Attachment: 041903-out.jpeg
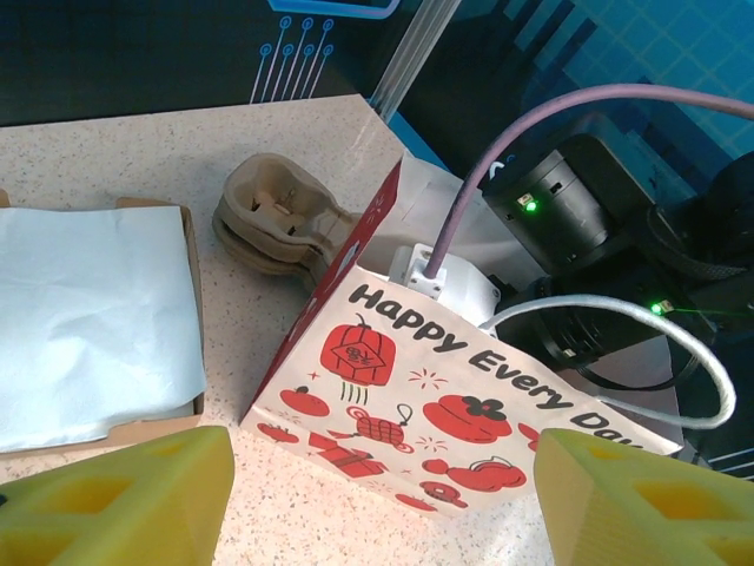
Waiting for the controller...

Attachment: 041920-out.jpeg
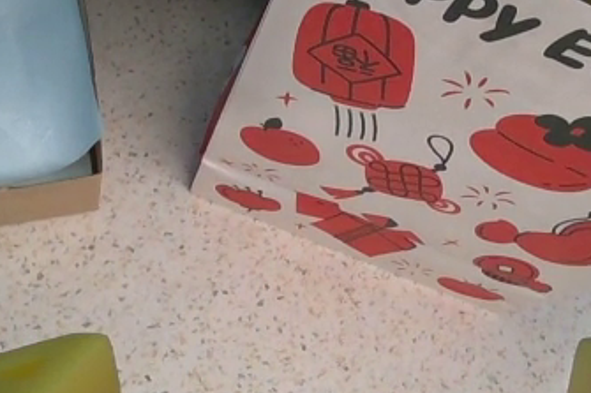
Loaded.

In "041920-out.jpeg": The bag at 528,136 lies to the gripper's right.
